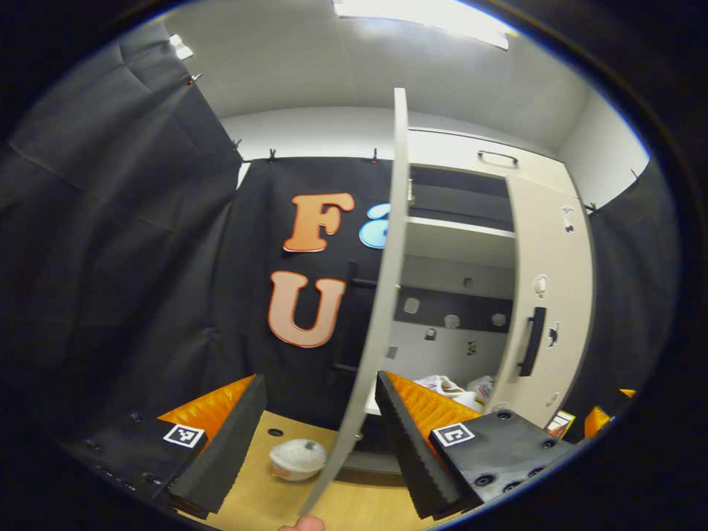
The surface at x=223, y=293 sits 84.2 cm from the camera.
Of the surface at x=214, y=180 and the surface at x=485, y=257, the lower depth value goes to the surface at x=485, y=257.
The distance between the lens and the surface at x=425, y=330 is 68.2 cm.
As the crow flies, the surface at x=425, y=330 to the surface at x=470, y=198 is 46.1 cm.
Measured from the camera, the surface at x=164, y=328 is 57.9 cm away.
